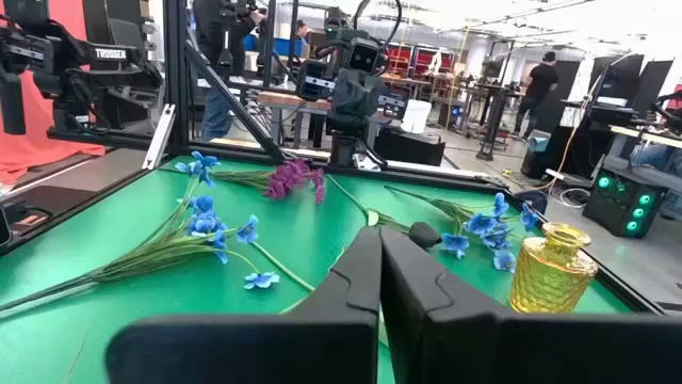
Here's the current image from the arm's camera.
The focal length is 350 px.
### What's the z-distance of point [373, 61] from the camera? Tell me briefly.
Roughly 0.577 m.

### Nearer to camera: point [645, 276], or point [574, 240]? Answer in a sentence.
I'd say point [574, 240].

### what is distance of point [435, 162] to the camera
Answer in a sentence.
Its depth is about 2.627 m.

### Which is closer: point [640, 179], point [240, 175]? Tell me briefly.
Going with point [240, 175].

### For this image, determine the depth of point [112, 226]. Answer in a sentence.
The camera is 0.439 m from point [112, 226].

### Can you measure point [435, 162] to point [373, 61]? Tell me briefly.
About 2.158 m, straight-line.

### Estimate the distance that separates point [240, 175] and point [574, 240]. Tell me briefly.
Approximately 0.508 m.

